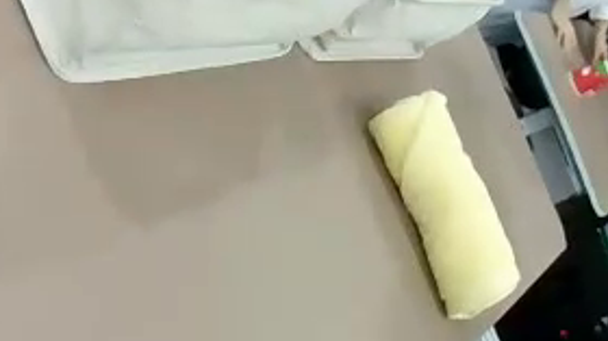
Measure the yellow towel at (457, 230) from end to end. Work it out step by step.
True size ~ 20.8 cm
Edge pixels: (404, 101), (489, 305)
Size in pixels = sqrt((489 - 404)**2 + (305 - 101)**2) = 221 px
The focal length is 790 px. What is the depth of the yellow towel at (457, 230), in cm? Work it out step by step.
Depth = focal length * true size / size in pixels = 790 * 20.8 / 221 = 74.4 cm
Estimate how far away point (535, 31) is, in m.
2.08
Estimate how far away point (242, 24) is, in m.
0.50
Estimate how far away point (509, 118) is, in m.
1.16
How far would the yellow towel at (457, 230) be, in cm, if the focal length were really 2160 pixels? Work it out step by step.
Depth = focal length * true size / size in pixels = 2160 * 20.8 / 221 = 203.3 cm
